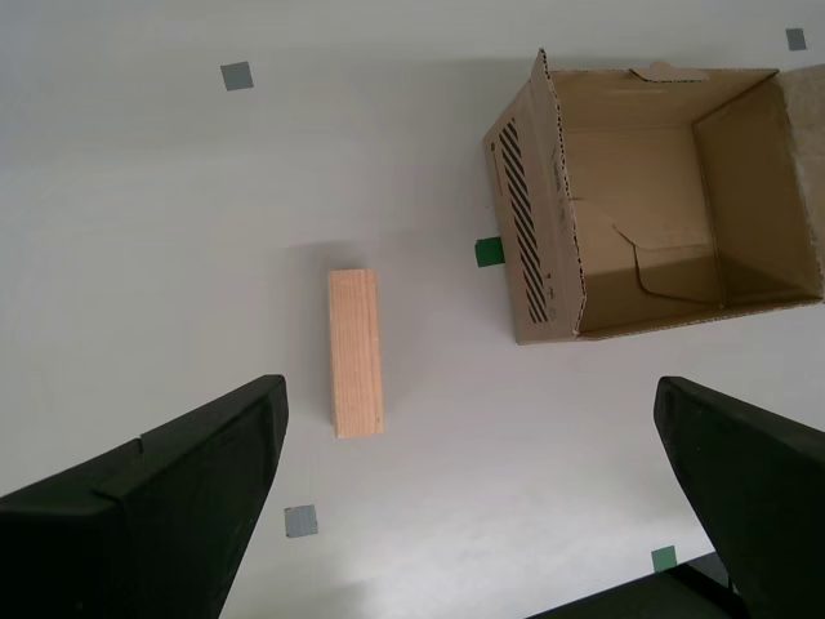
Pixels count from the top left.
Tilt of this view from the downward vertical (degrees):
12°
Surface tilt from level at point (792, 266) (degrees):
89°
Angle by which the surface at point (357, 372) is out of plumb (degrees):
86°
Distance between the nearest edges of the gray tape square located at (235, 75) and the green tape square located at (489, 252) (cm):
23.9 cm
